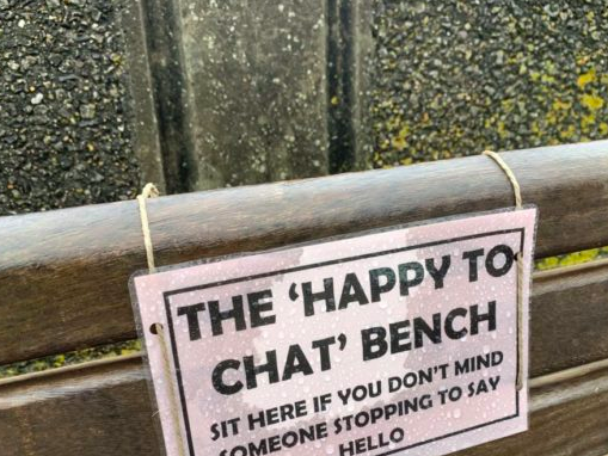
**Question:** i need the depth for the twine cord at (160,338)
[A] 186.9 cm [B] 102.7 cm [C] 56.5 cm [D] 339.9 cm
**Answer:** C

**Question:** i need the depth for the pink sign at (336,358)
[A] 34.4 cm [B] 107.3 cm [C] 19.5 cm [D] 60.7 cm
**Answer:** D

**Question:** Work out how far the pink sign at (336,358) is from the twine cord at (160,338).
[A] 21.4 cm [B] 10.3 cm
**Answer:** B

